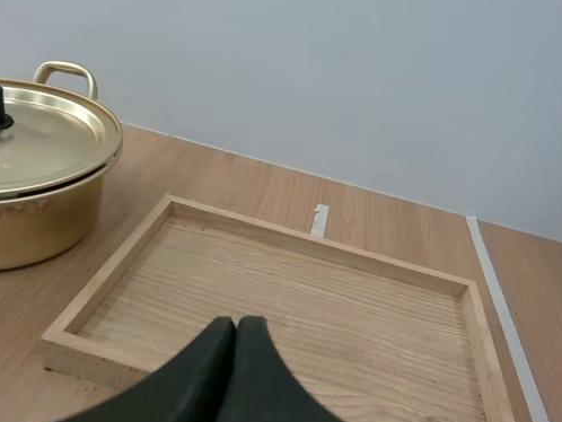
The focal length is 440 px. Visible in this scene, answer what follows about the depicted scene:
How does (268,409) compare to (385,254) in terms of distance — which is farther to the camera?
(385,254)

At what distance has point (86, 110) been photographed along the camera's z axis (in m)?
0.347

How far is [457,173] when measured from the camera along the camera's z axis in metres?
0.461

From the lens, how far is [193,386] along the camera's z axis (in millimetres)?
74

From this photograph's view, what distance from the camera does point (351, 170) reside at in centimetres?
48.3

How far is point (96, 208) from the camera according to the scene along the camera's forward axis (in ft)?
1.076

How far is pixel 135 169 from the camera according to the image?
1.403ft

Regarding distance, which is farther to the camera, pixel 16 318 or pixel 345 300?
pixel 345 300

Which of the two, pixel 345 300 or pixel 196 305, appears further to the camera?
pixel 345 300

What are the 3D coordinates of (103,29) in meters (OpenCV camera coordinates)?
(-0.184, -0.188, 0.456)

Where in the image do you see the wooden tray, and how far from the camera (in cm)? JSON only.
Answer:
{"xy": [106, 292], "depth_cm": 27.5}

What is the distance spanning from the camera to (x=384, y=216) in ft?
1.472

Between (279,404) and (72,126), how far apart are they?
31.6cm

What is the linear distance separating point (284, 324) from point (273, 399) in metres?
0.222

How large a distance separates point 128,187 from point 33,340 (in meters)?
0.176

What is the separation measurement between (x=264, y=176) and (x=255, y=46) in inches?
5.14

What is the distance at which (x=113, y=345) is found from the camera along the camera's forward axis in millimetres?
248

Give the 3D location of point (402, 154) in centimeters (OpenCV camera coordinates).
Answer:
(12.9, -6.0, 46.2)

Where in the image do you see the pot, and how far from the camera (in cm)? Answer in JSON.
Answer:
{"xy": [2, 185], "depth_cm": 24.4}
